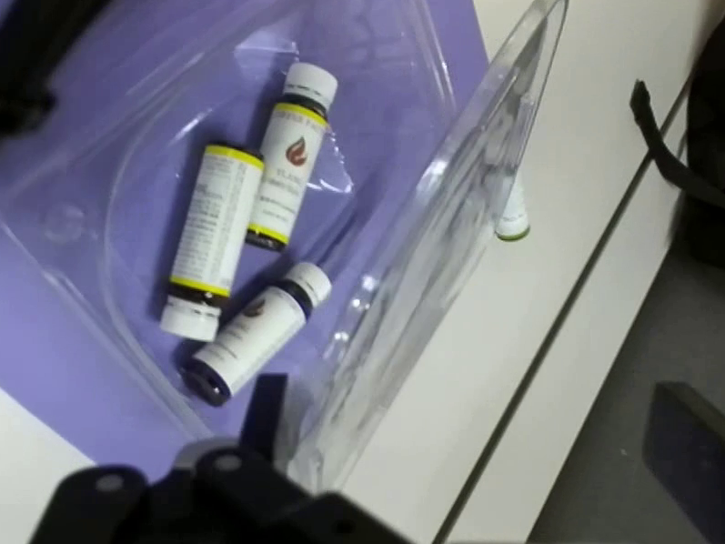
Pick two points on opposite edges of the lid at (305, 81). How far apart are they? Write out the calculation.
Actual size ≈ 2.2 cm
Opposite edges: (287, 75), (335, 92)
Size in pixels = sqrt((335 - 287)^2 + (92 - 75)^2) = 51 px
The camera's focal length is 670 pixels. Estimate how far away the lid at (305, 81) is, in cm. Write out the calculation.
Distance from the camera = focal length * actual size / size in pixels = 670 * 2.2 / 51 = 28.9 cm
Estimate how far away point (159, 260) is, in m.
0.27
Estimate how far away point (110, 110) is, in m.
0.24
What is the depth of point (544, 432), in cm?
63.3
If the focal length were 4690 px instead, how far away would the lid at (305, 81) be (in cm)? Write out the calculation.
Distance from the camera = focal length * actual size / size in pixels = 4690 * 2.2 / 51 = 202.3 cm
